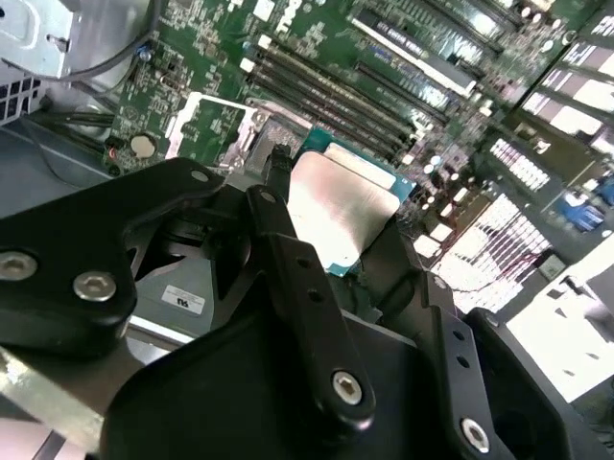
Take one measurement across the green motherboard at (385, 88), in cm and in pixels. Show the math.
Physical size ≈ 32.7 cm
Edge pixels: (125, 88), (530, 88)
Size in the image = 530 - 125 = 405 px
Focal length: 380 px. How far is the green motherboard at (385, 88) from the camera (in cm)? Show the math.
Distance from the camera = focal length * physical size / size in the image = 380 * 32.7 / 405 = 30.7 cm
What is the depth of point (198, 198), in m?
0.099
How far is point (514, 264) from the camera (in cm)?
41.3
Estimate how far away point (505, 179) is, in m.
0.293
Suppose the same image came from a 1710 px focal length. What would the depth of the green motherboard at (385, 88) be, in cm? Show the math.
Distance from the camera = focal length * physical size / size in the image = 1710 * 32.7 / 405 = 138.1 cm
